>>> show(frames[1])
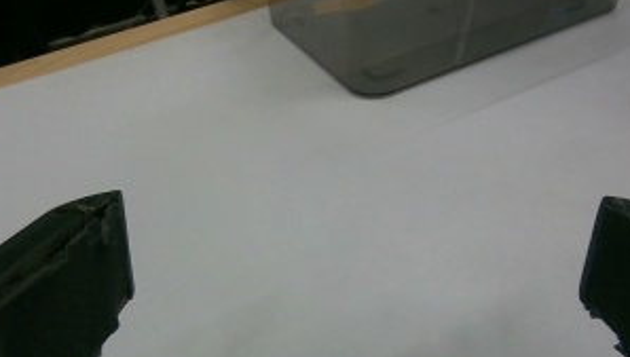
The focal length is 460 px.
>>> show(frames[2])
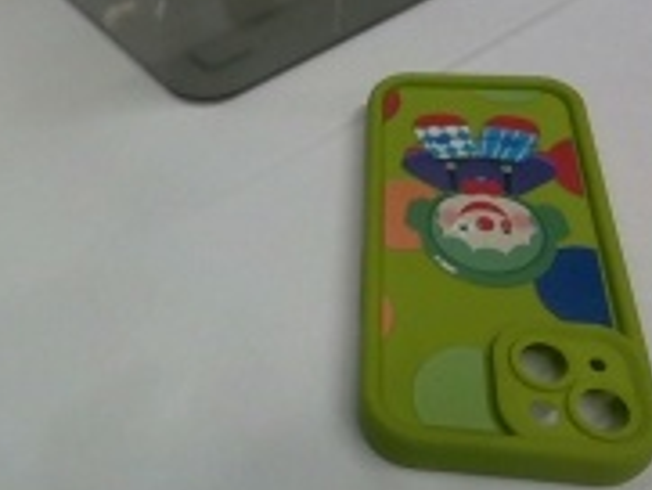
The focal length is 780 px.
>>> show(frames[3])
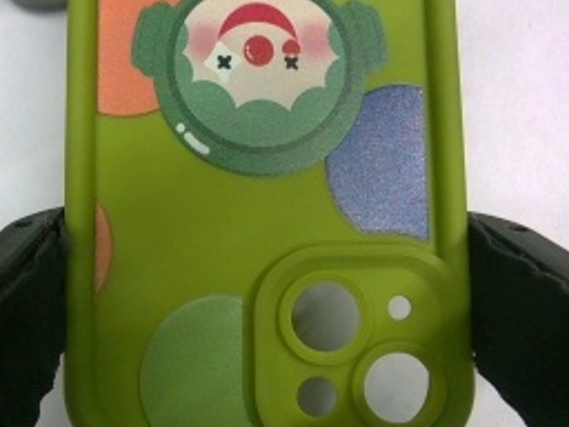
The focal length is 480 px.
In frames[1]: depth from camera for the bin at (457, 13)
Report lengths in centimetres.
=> Approx. 27.5 cm
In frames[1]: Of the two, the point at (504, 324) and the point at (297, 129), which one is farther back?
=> The point at (297, 129)
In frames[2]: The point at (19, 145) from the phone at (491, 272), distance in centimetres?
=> Approx. 17.9 cm
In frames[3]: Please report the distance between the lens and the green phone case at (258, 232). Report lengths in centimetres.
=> Approx. 8.2 cm
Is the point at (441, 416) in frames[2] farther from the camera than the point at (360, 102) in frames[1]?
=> No
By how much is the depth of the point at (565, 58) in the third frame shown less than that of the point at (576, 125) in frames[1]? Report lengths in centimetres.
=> 7.3 cm
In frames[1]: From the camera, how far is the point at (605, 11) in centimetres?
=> Approx. 33.7 cm
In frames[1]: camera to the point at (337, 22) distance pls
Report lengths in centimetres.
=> Approx. 27.2 cm
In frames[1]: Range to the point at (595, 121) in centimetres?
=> Approx. 25.1 cm
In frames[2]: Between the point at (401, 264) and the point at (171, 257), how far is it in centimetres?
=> Approx. 7.5 cm
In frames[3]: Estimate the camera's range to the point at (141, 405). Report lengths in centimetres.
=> Approx. 7.7 cm
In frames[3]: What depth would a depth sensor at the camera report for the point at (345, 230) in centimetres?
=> Approx. 8.5 cm
